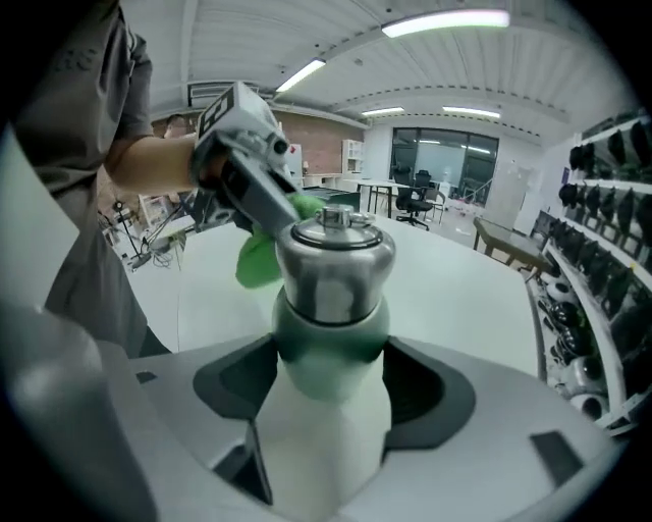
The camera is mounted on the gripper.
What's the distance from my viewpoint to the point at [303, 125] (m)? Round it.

3.4 meters.

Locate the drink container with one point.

[332, 305]

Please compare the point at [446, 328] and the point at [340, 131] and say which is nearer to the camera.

Going with the point at [446, 328].

